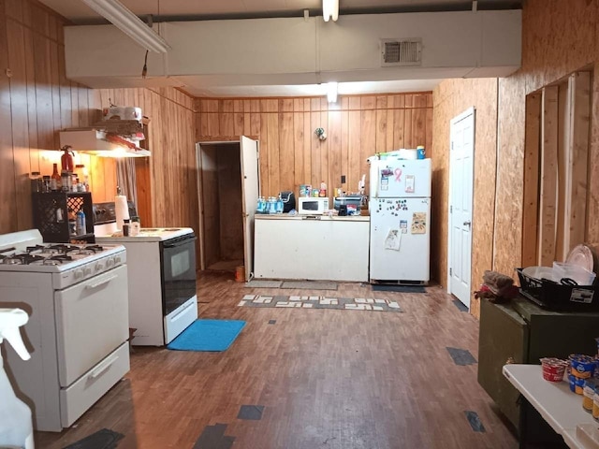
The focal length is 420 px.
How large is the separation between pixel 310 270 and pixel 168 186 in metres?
2.21

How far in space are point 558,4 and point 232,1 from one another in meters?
2.23

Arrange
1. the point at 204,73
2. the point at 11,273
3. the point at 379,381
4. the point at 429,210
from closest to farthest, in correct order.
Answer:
1. the point at 11,273
2. the point at 379,381
3. the point at 204,73
4. the point at 429,210

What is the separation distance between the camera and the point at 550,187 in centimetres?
290

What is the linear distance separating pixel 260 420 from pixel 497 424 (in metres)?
1.34

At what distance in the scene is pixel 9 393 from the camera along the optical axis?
52.9 inches

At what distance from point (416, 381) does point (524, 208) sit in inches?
58.9

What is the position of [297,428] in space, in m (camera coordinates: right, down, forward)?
(-0.01, 1.13, 2.34)

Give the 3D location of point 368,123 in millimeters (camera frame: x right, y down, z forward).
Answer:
(1038, -1518, 6367)

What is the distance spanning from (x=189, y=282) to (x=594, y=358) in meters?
3.23

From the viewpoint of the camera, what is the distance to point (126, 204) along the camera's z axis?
151 inches

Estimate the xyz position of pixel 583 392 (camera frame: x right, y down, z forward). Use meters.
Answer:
(1.02, 0.60, 1.51)

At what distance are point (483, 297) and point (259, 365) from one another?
5.47ft

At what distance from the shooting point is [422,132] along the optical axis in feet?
20.6

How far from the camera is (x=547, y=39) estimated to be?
2791mm

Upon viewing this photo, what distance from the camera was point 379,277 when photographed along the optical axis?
5.68 metres

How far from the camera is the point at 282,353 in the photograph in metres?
3.41

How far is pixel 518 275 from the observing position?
248cm

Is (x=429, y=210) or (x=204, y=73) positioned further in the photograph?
(x=429, y=210)

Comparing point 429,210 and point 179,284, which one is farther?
point 429,210

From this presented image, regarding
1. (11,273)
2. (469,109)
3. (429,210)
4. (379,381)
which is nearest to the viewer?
(11,273)

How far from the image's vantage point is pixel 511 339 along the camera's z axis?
7.21 ft

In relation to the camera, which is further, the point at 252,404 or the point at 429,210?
the point at 429,210
